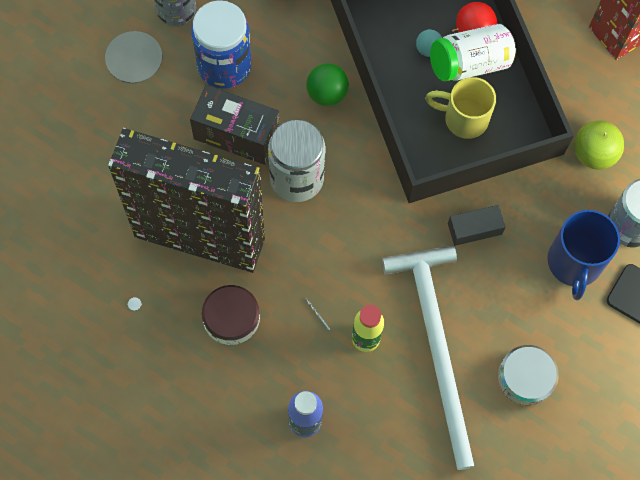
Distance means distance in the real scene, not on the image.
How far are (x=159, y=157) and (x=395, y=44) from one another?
0.547 meters

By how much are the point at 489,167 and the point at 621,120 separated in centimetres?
24.9

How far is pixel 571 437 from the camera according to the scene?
1.873m

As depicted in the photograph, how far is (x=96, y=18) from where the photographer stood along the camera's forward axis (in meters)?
2.080

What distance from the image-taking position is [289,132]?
1872 millimetres

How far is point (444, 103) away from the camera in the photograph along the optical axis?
2038mm

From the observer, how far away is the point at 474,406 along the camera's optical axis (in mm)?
1885

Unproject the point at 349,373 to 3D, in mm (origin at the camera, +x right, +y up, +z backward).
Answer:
(44, -197, -1898)

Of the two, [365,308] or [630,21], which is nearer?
[365,308]

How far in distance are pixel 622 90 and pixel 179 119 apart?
70.8 cm

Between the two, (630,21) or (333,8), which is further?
(333,8)

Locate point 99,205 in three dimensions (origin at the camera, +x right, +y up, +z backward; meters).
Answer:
(-0.339, 0.053, -1.977)

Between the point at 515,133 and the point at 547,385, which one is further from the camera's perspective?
the point at 515,133

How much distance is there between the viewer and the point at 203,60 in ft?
6.447

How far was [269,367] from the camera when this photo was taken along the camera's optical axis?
1.899m

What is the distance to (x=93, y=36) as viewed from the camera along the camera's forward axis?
2070 millimetres
